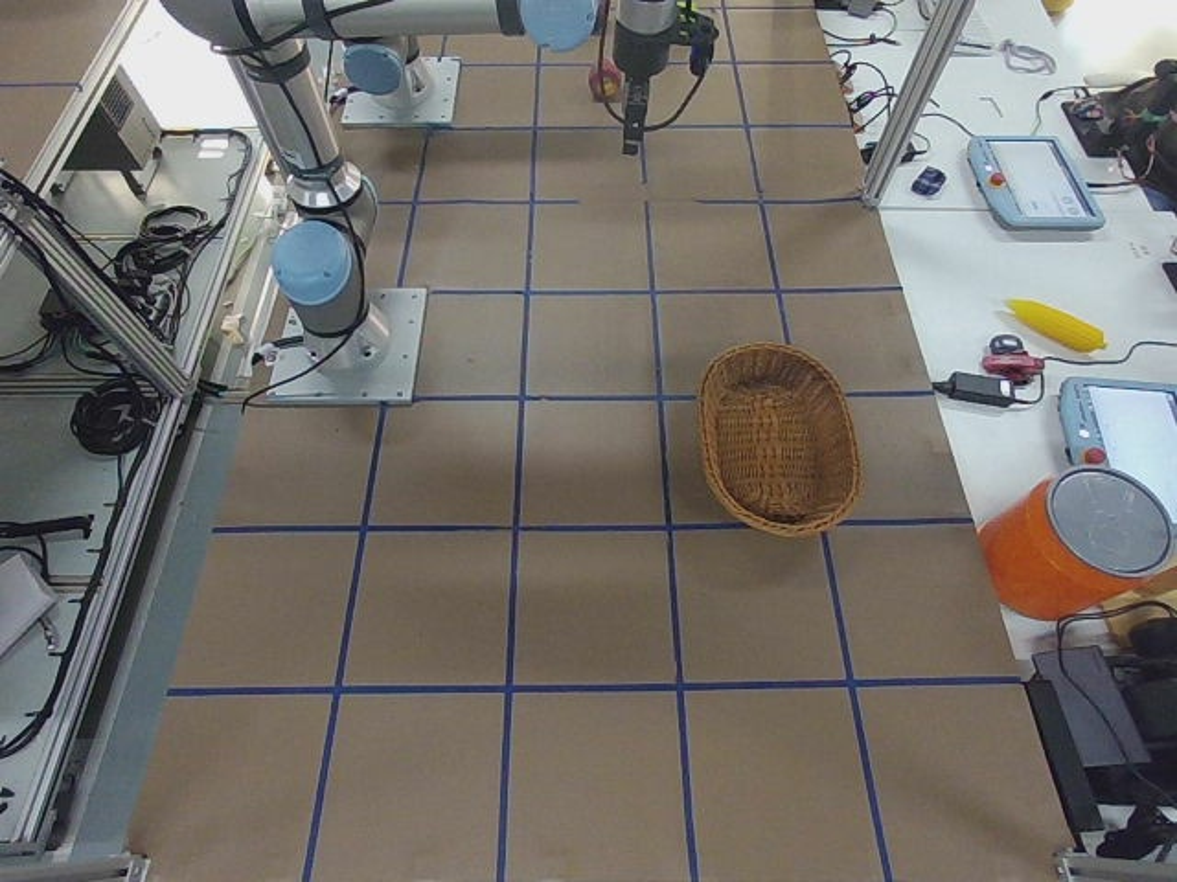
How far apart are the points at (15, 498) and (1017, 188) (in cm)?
261.3
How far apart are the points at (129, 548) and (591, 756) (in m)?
1.473
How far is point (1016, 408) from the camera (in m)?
1.258
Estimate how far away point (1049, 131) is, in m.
1.636
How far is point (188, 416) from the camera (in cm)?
200.5
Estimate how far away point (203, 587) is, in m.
1.020
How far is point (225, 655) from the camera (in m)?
0.973
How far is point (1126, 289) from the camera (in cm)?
139.9
